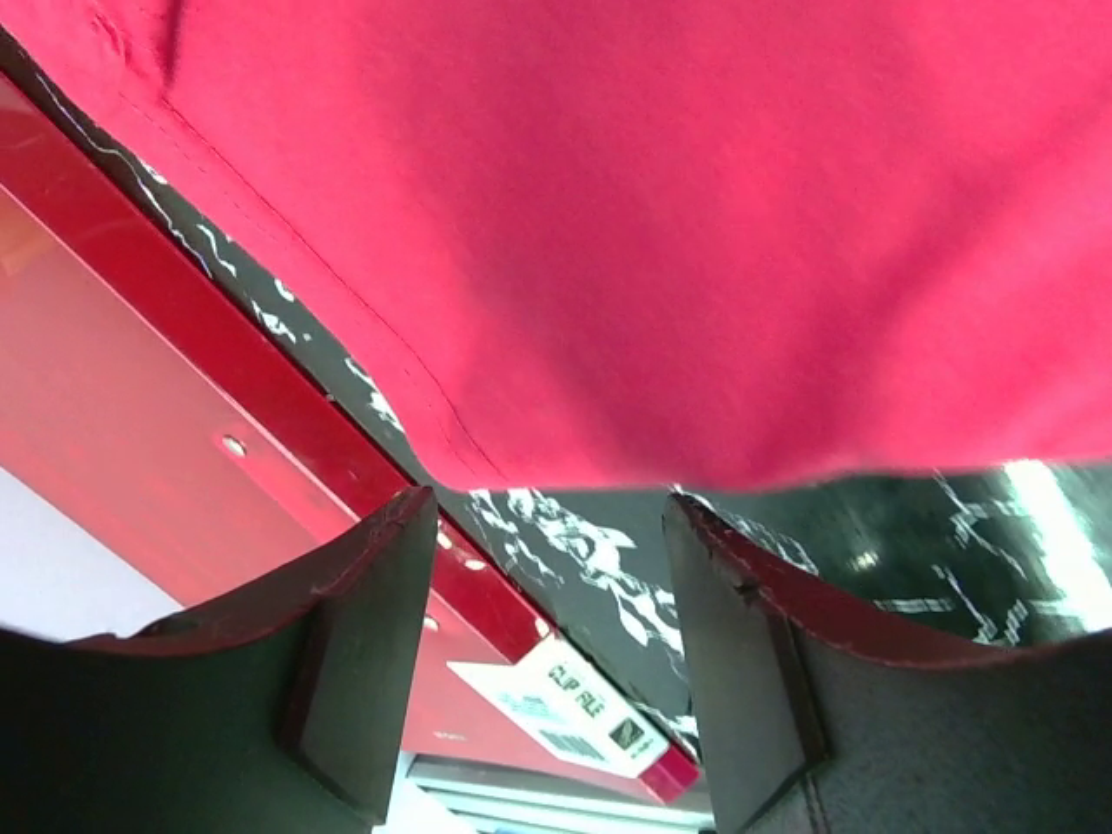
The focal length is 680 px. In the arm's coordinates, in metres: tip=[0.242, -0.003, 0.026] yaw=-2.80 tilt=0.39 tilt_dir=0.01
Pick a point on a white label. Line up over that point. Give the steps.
White label: pixel (553, 694)
Spot straight below the gripper: (569, 474)
Error right in the image ≈ -0.003 m
Error up in the image ≈ -0.112 m
Image right, in the arm's axes = (cos(yaw), sin(yaw)) = (cos(-2.80), sin(-2.80)) = (-0.942, -0.335)
Image up, in the arm's axes = (-sin(yaw), cos(yaw)) = (0.335, -0.942)
Move = error right × image right + error up × image up = -0.003 × (-0.942, -0.335) + (-0.112) × (0.335, -0.942) = (-0.035, 0.107) m
Target = tip + move = (0.242, -0.003) + (-0.035, 0.107) = (0.207, 0.104) m
Distance to move = √((-0.035)² + 0.107²) = 0.113 m
Lined up to begin with (within 0.02 m)? 0.113 ≥ 0.02, so no
